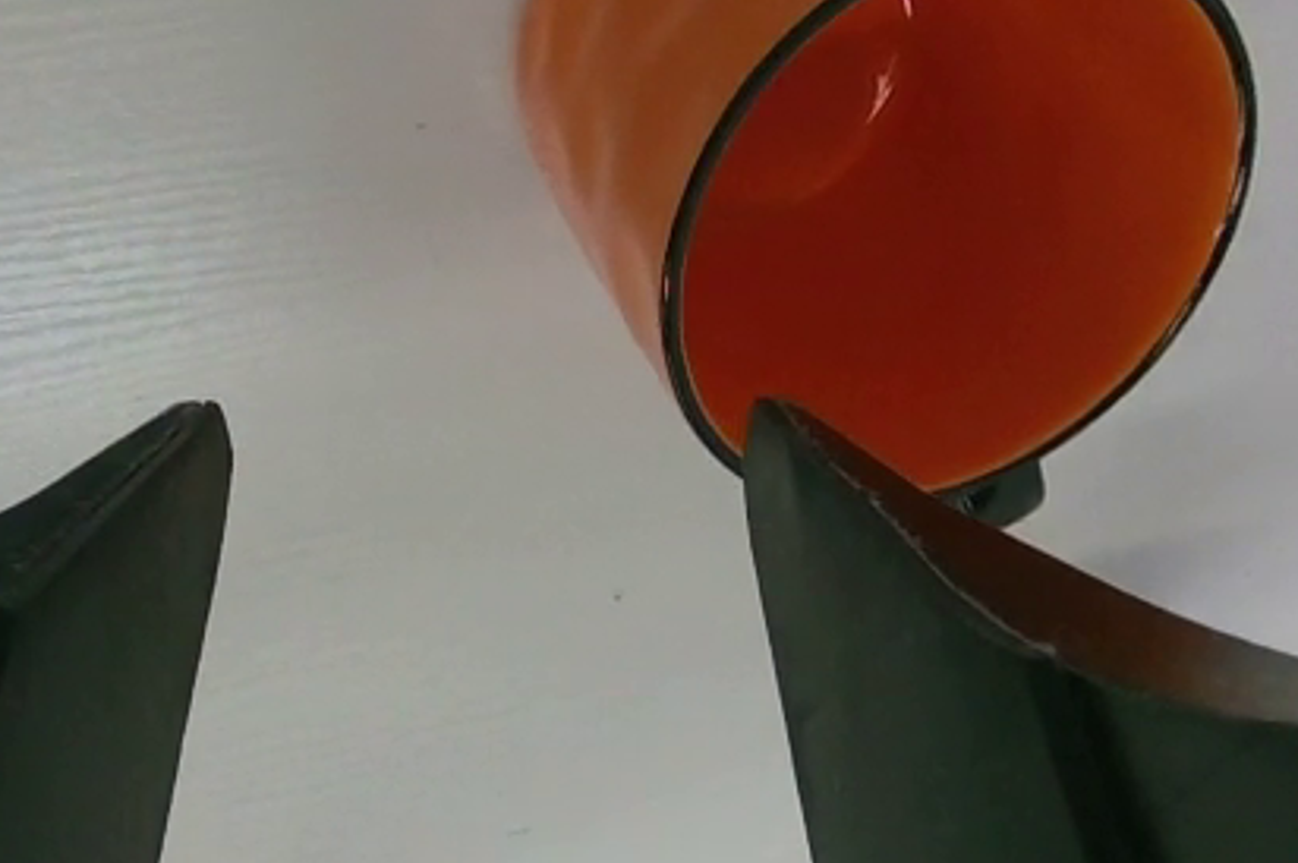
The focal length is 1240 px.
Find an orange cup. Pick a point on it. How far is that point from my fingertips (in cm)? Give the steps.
Where the fingertips would meet: pixel (481, 428), depth ≈ 14.9 cm
Orange cup: pixel (893, 127), depth ≈ 23.7 cm
Forward = object depth − fingertip depth = 23.7 − 14.9 = 8.8 cm
Right of the fingertips ≈ 8.0 cm
Down from the fingertips ≈ -4.7 cm
Straight-line distance = √(forward² + right² + down²) = √(8.8² + 8.0² + (-4.7)²) = 12.8 cm
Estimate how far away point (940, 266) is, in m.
0.215
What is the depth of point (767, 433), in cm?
13.4
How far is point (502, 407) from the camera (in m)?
0.267
